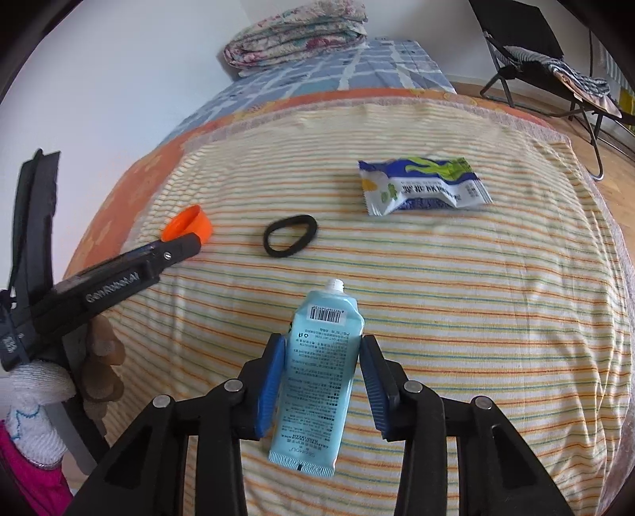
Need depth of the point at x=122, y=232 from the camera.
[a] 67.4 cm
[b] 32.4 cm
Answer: b
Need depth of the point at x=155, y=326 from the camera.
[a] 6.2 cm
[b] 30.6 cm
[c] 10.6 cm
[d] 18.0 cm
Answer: d
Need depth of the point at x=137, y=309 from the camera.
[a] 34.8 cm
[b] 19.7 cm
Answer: b
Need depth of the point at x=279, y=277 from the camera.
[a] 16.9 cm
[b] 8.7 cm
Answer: a
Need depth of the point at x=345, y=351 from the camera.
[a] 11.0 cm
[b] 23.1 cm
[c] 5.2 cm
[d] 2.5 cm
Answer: a
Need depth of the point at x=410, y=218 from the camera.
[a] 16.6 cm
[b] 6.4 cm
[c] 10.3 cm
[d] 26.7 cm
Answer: a
